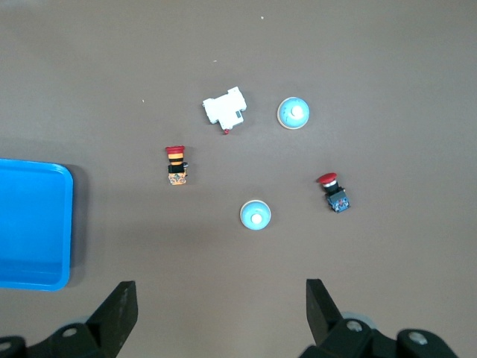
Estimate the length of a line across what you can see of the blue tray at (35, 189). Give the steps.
Real span ≈ 26.2 cm
Edges: (36, 162), (36, 289)
Span in the image = 289 - 162 = 127 px
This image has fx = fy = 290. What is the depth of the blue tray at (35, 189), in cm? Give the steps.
Distance from the camera = focal length · real span / span in the image = 290 · 26.2 / 127 = 59.8 cm
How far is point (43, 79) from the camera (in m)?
0.578
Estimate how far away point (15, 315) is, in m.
0.622
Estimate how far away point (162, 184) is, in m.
0.603
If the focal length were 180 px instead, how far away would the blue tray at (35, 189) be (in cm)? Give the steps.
Distance from the camera = focal length · real span / span in the image = 180 · 26.2 / 127 = 37.1 cm
